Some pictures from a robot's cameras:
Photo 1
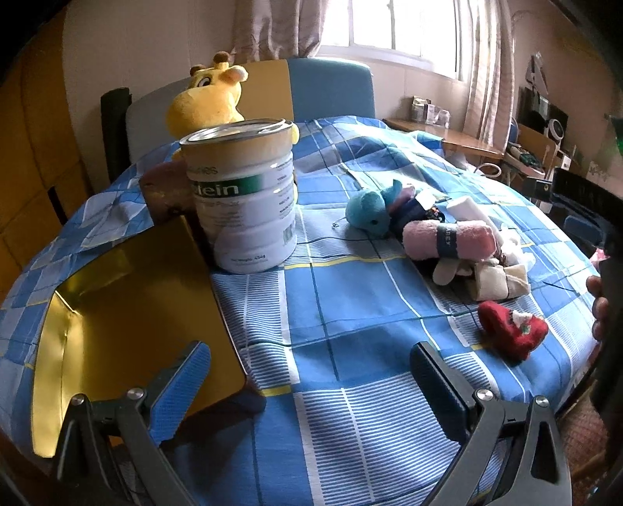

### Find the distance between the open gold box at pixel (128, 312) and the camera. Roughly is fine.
The depth is 239 millimeters.

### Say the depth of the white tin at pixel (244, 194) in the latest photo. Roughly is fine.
Around 216 millimeters.

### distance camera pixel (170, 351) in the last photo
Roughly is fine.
It's 203 millimeters away.

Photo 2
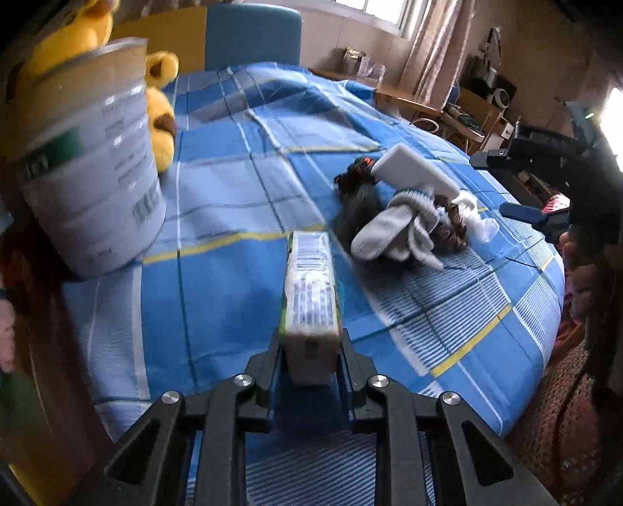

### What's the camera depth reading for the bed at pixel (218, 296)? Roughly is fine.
Its depth is about 155 millimeters.

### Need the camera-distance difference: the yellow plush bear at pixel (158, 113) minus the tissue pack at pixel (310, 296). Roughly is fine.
Estimated 88 millimeters.

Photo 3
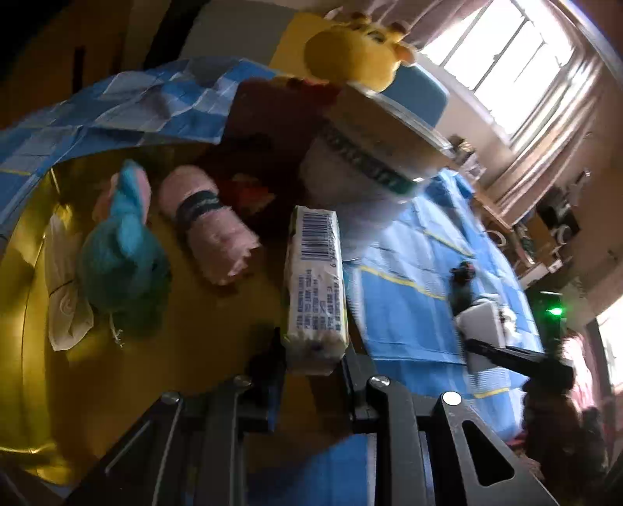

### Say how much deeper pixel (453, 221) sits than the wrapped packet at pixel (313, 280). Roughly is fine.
Close to 423 millimeters.

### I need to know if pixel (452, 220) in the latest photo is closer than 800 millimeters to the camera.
Yes

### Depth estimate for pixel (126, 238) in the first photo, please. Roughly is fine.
360 millimeters.

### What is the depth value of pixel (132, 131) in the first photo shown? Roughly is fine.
The camera is 683 millimeters from pixel (132, 131) in the first photo shown.

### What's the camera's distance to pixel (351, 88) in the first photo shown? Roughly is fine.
Estimated at 786 millimeters.

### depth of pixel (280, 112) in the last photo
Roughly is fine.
It's roughly 210 millimeters from the lens.

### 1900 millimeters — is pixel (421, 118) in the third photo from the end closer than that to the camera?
Yes

